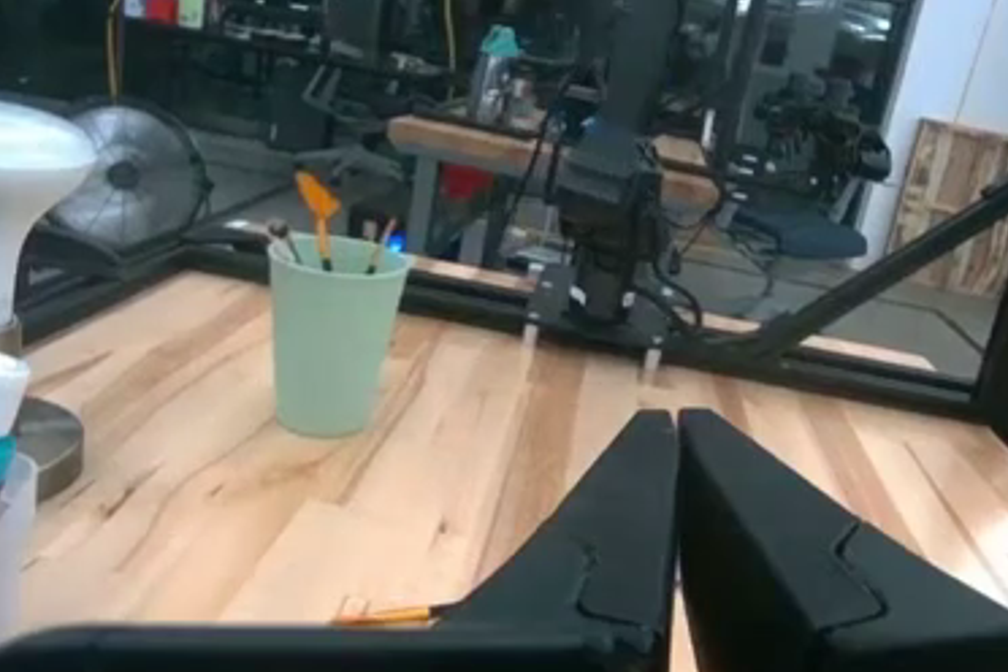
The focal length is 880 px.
- How wide must the gripper open to fit around the green cup? In metres, please.
- It measures about 0.066 meters.
- How long do you think the green cup is? In metres, please.
- Maybe 0.122 meters.
- How far off is the green cup from whoever took this picture? In metres, please.
- Close to 0.493 meters.
